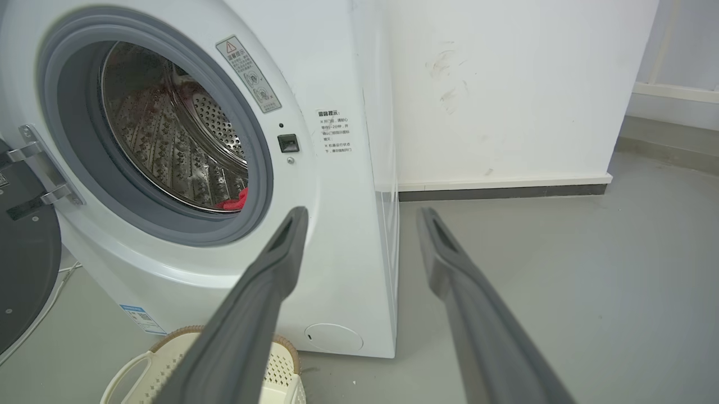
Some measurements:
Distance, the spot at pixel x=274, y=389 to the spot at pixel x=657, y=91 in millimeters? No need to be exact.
approx. 1685 mm
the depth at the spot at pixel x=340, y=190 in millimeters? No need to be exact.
approx. 336 mm
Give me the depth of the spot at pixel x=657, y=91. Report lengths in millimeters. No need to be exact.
approx. 1057 mm
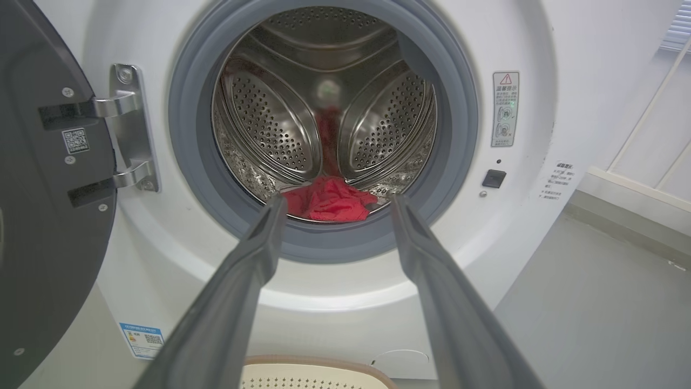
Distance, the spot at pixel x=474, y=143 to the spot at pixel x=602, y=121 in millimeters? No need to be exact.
approx. 131 mm
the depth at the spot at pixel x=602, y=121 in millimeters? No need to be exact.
approx. 268 mm
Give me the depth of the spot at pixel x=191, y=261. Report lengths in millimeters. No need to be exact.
approx. 366 mm
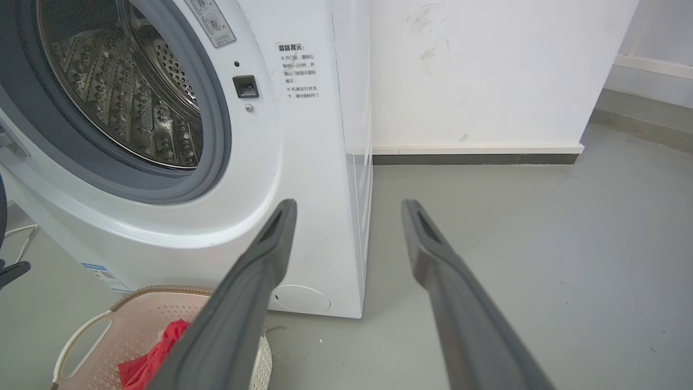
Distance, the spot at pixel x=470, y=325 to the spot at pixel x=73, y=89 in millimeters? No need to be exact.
approx. 633 mm
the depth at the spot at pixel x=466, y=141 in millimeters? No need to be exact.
approx. 890 mm
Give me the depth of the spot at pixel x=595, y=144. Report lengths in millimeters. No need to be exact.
approx. 959 mm
